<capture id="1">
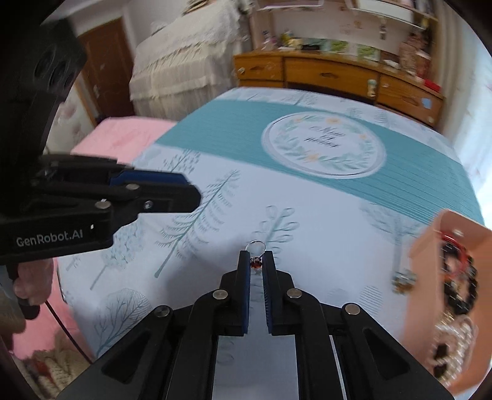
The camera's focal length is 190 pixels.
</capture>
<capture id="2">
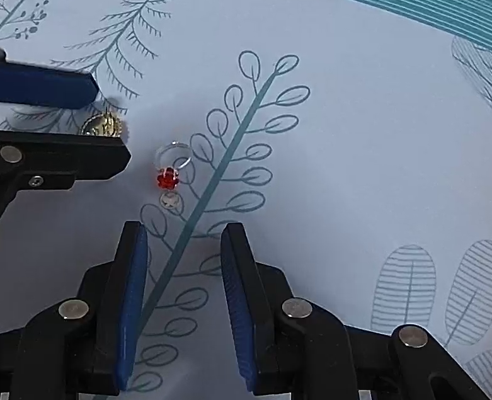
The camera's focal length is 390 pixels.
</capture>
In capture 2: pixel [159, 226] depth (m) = 0.142
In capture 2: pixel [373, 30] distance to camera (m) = 0.167
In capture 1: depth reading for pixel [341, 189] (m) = 0.204
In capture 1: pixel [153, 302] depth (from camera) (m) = 0.150
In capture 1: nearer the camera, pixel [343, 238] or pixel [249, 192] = pixel [343, 238]
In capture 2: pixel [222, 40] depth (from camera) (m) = 0.172
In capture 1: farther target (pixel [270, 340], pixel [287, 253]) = pixel [287, 253]
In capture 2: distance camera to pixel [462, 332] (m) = 0.118
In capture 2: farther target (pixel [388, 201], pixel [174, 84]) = pixel [174, 84]
